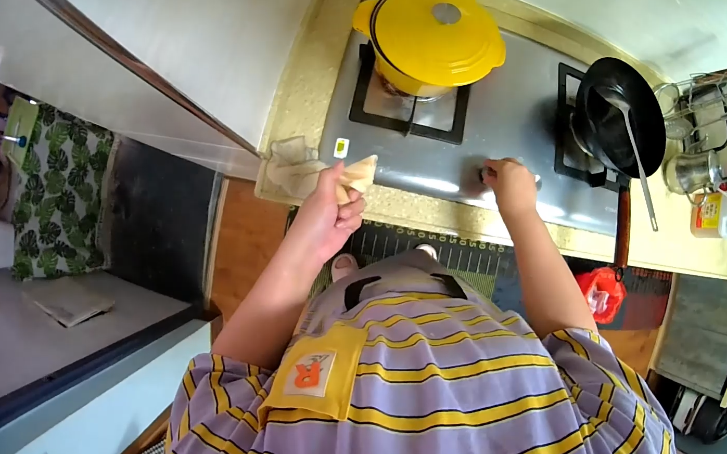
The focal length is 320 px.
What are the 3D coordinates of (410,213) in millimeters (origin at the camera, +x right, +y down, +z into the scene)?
(89, -26, 613)

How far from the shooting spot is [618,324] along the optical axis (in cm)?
153.0

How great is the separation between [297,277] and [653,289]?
2310mm

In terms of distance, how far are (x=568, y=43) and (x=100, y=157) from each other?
2100 mm

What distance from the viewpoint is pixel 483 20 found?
15.97 inches

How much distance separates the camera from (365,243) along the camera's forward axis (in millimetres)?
1453

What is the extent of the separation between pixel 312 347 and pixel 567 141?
67.7 cm

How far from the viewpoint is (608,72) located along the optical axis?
0.500m

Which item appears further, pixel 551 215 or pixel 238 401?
pixel 551 215

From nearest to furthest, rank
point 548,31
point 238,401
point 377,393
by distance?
point 377,393 → point 238,401 → point 548,31

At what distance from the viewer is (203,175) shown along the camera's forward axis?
1.450m

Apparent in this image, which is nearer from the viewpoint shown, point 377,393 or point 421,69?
point 377,393

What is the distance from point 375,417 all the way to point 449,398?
0.060m

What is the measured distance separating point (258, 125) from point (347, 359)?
455 millimetres

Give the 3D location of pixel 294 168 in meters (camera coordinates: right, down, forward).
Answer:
(-0.129, -0.107, 0.581)

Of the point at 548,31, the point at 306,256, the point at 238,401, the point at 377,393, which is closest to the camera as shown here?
the point at 377,393

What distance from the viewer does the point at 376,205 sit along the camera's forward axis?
619 millimetres

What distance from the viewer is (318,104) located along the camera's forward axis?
0.611 m

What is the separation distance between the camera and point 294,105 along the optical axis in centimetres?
60.2

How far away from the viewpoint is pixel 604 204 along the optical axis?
0.606 m

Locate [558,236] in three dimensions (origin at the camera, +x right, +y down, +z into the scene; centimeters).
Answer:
(43.0, 2.7, 61.9)

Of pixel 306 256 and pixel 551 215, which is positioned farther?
pixel 551 215

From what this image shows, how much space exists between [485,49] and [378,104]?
24.2 cm
